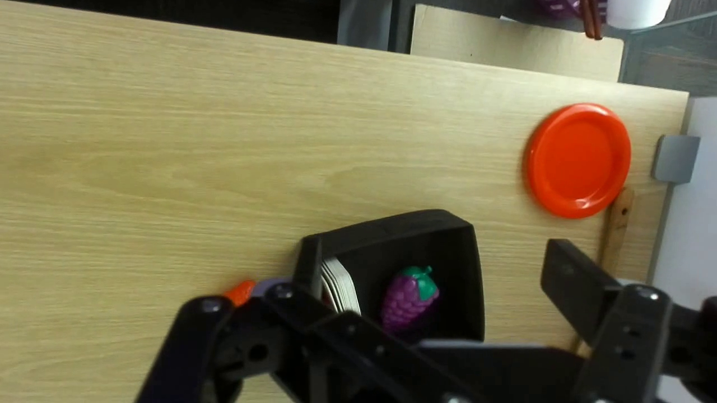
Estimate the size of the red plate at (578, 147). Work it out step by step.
Real size ≈ 13.3 cm
Opposite edges: (578, 104), (578, 218)
Size in pixels = 218 - 104 = 114 px
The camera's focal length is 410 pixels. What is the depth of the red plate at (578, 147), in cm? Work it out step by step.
Distance from the camera = focal length · real size / size in pixels = 410 · 13.3 / 114 = 47.8 cm
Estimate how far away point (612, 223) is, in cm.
51.3
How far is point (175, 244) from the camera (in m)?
0.40
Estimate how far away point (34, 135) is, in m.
0.35
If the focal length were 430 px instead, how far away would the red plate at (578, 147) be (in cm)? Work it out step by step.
Distance from the camera = focal length · real size / size in pixels = 430 · 13.3 / 114 = 50.2 cm
